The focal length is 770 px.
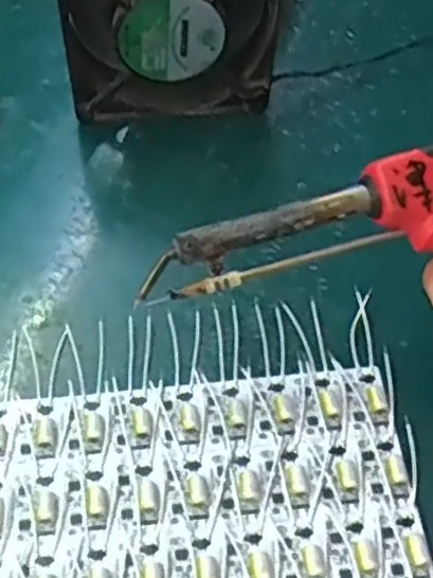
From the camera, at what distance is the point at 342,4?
55.0cm

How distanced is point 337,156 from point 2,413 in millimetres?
248

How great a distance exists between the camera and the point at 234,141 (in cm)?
47.7

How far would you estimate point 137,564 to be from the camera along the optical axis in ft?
1.09

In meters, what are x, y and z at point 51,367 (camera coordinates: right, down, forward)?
(-0.082, 0.039, 0.383)

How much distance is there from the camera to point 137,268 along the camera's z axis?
0.42m

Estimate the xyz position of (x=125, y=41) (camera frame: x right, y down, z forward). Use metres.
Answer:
(-0.051, -0.139, 0.429)

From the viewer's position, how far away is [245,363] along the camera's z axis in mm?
390

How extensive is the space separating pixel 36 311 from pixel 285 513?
0.16 m

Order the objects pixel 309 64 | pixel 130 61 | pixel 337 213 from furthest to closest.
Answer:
pixel 309 64 → pixel 130 61 → pixel 337 213

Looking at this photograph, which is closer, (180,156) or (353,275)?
(353,275)

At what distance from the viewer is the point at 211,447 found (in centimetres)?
36.5

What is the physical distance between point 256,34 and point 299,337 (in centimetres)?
17.6

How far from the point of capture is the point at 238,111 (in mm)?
481

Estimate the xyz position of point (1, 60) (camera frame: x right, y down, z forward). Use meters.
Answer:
(-0.142, -0.151, 0.501)

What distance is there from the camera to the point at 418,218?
32.9cm

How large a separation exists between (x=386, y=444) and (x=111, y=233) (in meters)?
0.19

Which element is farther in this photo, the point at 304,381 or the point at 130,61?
the point at 130,61

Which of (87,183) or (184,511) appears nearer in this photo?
(184,511)

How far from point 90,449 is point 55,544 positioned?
44 mm

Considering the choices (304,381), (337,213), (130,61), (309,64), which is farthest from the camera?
(309,64)

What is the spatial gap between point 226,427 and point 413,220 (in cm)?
12.9
